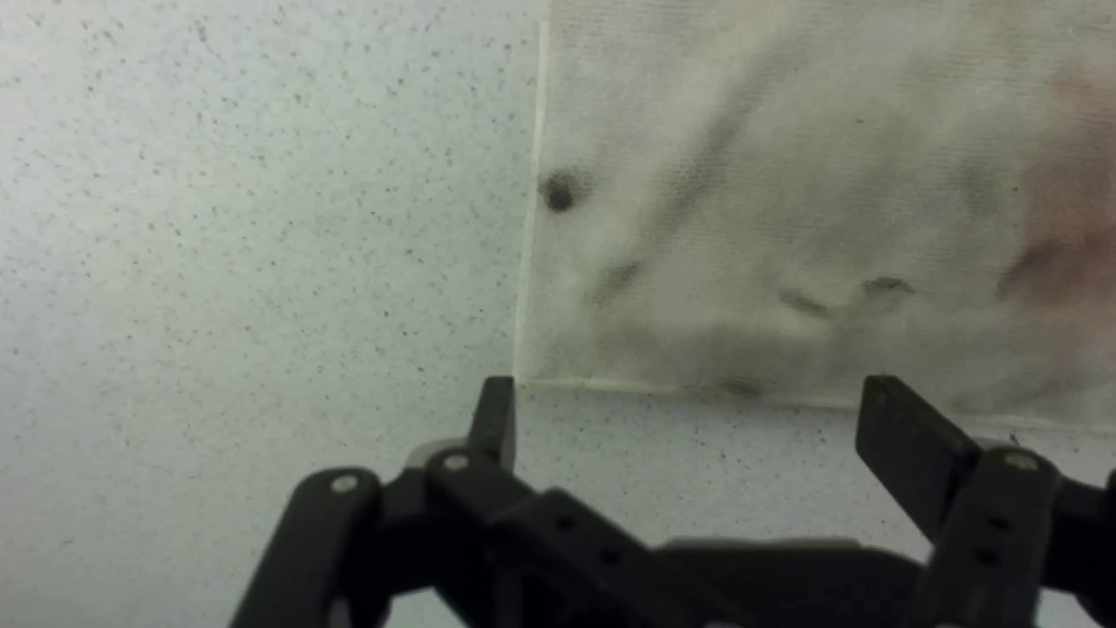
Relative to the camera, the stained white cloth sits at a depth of 8.7in.
